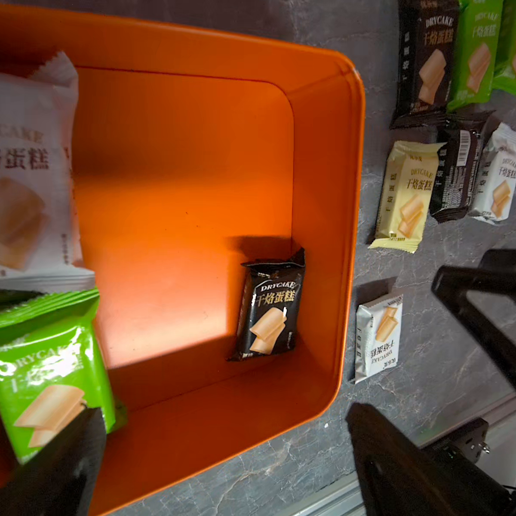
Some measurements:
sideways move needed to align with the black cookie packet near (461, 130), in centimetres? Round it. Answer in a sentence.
The side offset from the fingertips to the black cookie packet near (461, 130) works out to 19 cm to the right.
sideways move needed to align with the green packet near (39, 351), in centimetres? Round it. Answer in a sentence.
The side offset from the fingertips to the green packet near (39, 351) works out to 8 cm to the left.
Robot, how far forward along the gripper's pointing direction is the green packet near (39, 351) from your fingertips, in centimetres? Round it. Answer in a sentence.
The approach-axis offset between the TCP and the green packet near (39, 351) is 3 cm.
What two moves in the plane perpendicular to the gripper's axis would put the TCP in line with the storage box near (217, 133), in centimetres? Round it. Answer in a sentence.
The sideways and vertical offset from the gripper's axis to the storage box near (217, 133) is 1 cm to the left and 7 cm up.
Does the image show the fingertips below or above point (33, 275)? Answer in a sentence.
In the image, the fingertips are below point (33, 275).
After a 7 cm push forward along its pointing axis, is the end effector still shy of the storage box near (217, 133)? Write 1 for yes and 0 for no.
1
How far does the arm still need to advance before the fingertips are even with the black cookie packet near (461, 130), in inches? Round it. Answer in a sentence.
Depth-wise, along the approach, the black cookie packet near (461, 130) lies in front of the fingers by 8 in.
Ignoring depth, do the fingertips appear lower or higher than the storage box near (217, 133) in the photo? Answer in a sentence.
The fingertips are lower in the photo.
